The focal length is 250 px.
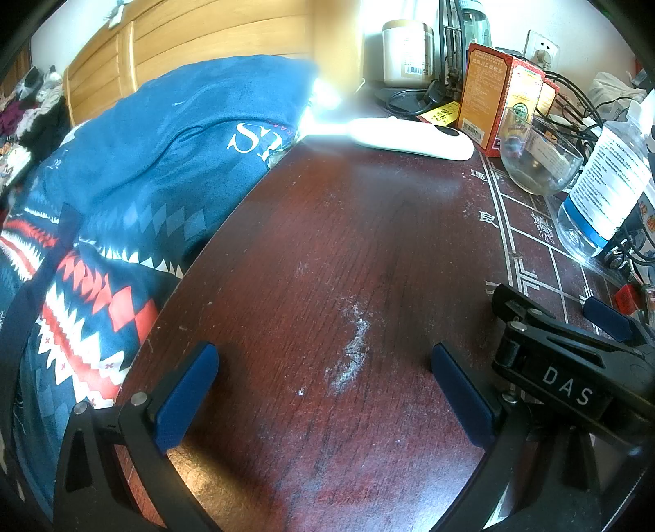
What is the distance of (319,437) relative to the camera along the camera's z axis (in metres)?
0.07

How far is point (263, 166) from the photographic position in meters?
0.16

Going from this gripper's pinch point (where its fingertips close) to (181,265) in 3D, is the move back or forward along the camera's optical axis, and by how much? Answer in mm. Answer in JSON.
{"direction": "forward", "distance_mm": 58}

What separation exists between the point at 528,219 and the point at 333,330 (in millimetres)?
160

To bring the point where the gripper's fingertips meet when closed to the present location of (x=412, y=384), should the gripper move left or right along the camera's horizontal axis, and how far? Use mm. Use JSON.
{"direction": "right", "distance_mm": 31}

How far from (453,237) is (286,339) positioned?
3.83 inches

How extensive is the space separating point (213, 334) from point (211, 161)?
0.405ft

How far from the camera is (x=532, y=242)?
0.397ft

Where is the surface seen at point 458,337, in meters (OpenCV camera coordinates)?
(0.054, 0.025, 0.089)

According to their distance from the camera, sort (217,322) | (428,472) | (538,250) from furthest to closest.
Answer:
1. (538,250)
2. (217,322)
3. (428,472)

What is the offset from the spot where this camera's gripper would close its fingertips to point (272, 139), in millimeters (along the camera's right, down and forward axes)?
(-38, -136, 36)

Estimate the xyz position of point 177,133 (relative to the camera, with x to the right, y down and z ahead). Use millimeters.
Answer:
(-113, -109, 148)

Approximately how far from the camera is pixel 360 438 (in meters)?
0.07

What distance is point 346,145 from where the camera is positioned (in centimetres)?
17.3

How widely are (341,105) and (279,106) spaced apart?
0.11 meters

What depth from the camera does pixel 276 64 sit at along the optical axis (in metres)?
0.17

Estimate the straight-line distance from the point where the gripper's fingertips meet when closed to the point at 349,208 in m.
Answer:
0.07

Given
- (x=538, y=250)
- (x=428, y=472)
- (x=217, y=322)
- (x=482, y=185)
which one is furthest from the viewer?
(x=482, y=185)

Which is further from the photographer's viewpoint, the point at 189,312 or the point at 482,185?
the point at 482,185

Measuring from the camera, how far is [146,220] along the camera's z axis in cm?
17.9

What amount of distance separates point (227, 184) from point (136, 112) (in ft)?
0.54

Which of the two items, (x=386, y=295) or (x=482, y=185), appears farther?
(x=482, y=185)

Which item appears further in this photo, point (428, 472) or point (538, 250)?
point (538, 250)

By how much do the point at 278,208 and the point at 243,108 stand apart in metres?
0.10

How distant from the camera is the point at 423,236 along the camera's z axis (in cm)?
12.0

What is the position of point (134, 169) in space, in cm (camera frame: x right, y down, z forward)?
(-17.0, -9.5, 16.4)

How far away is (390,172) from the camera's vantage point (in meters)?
0.15
